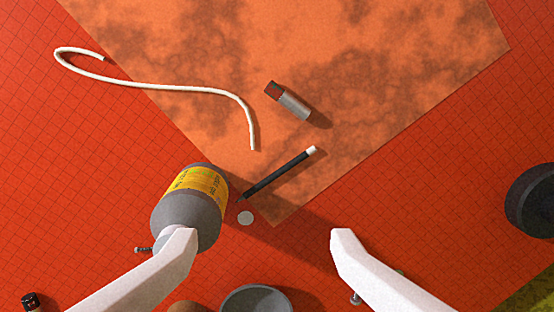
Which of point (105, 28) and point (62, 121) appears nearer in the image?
point (105, 28)

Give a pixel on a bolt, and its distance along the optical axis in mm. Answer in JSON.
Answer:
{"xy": [144, 249], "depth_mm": 343}

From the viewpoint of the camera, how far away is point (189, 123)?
30.7cm

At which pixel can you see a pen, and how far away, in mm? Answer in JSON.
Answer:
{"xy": [278, 173], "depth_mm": 320}

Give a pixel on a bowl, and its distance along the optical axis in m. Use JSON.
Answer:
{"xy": [256, 299], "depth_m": 0.374}

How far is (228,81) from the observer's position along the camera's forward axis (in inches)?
11.66

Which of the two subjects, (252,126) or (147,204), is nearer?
(252,126)

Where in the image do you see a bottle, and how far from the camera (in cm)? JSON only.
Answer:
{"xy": [192, 205], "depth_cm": 23.7}

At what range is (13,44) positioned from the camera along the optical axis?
27.7cm

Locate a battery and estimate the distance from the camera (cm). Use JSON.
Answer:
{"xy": [287, 100], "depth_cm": 29.1}

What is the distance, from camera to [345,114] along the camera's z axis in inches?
12.33

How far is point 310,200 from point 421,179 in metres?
0.129

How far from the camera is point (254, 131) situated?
313mm

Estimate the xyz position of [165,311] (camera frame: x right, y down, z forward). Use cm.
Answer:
(-14.0, 19.6, 37.6)

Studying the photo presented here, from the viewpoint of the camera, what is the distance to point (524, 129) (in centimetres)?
33.0

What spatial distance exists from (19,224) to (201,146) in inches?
8.73

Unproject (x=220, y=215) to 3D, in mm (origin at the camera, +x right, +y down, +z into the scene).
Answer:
(-48, 51, 256)

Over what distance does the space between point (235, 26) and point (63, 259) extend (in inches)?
12.80

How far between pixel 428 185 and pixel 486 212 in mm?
86

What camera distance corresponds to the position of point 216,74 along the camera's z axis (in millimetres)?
294

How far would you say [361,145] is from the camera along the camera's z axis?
1.063ft

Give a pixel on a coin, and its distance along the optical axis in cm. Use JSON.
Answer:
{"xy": [245, 217], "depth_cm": 34.1}
